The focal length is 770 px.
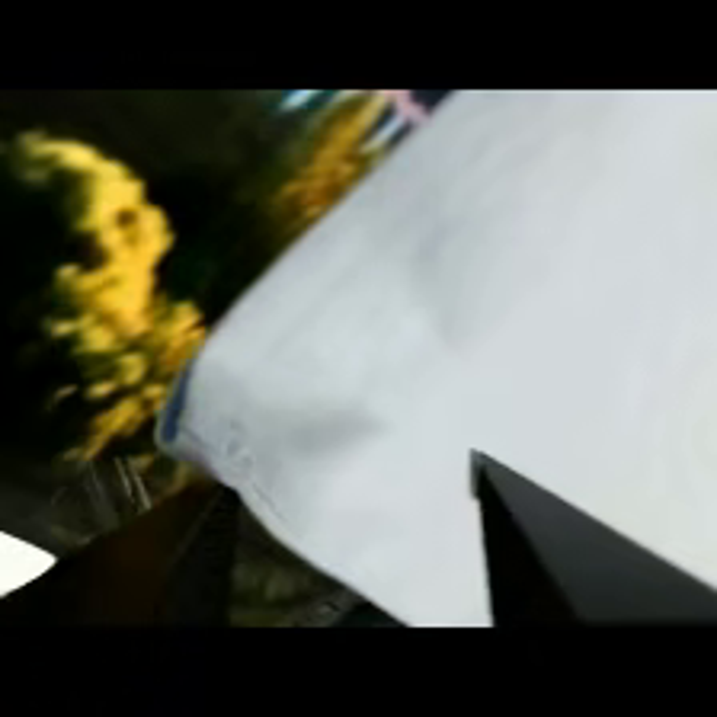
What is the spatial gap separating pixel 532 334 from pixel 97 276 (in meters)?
0.12

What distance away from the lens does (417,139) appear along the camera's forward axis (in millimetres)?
161

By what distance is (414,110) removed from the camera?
15.7 centimetres

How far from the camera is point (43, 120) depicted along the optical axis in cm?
12.8

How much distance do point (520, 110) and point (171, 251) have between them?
0.271 feet

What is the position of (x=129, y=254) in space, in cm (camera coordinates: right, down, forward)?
(-3.9, -2.2, 14.5)

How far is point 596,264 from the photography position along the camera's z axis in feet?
0.67

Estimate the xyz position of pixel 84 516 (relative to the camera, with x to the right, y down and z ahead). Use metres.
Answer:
(-0.055, 0.032, 0.168)

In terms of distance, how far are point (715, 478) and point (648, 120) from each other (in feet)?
0.51

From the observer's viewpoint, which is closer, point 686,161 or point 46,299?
point 46,299

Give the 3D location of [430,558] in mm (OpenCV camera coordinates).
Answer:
(29, 57, 232)

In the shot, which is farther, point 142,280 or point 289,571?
point 289,571

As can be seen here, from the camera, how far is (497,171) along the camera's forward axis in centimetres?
17.4

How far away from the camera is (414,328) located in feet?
0.61

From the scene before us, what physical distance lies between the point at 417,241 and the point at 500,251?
25 millimetres

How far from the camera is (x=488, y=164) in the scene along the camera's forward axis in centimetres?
17.2

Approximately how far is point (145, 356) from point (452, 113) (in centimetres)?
8.2

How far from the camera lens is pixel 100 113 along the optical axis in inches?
5.15

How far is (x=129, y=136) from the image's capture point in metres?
0.14
